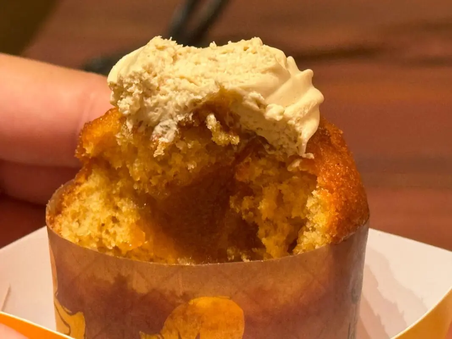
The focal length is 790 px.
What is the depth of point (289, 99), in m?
0.14
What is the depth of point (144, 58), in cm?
14.1
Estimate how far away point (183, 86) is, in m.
0.14
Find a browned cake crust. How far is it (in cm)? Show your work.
Location: (207, 195)
Edges: (62, 192), (365, 197)
Size in the image = sqrt((365 - 62)^2 + (197 - 192)^2) = 303 px
Actual size: about 5.7 cm
Distance from the camera = focal length * actual size / size in the image = 790 * 5.7 / 303 = 14.9 cm
